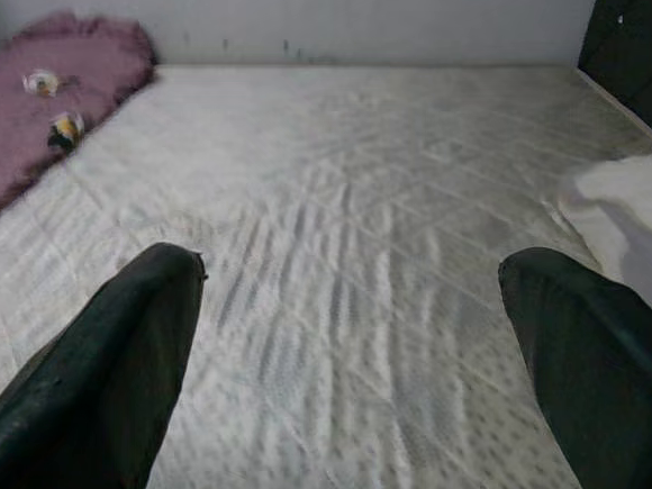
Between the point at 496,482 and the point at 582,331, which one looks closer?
the point at 582,331

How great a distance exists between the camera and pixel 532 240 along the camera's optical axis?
0.681 m

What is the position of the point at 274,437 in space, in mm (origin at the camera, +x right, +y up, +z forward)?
(-49, -186, 441)

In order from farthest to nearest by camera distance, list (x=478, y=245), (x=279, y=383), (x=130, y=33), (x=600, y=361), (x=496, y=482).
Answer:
1. (x=130, y=33)
2. (x=478, y=245)
3. (x=279, y=383)
4. (x=496, y=482)
5. (x=600, y=361)

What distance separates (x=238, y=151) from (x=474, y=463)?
700 millimetres

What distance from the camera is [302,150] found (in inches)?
35.95

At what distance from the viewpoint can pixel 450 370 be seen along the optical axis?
0.500 metres

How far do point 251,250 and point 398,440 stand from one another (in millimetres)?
341

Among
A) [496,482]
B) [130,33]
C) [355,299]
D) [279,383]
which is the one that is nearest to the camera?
[496,482]

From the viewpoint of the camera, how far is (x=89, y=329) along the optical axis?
64mm

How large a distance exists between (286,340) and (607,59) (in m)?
1.086

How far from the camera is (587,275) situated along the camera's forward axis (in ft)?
0.266

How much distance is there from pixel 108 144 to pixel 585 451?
1.044m

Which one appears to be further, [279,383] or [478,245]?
[478,245]

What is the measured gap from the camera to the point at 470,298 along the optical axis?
1.920 feet

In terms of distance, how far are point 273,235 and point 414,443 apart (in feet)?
1.200

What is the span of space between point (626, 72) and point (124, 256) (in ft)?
3.683

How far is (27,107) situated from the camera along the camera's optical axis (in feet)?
3.454

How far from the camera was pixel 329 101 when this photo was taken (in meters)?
1.114

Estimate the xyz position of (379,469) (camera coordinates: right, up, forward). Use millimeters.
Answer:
(48, -203, 418)

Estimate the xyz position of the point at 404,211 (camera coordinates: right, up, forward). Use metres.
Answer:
(0.126, 0.052, 0.738)

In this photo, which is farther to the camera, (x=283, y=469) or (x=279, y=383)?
(x=279, y=383)

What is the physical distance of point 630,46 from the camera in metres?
1.022
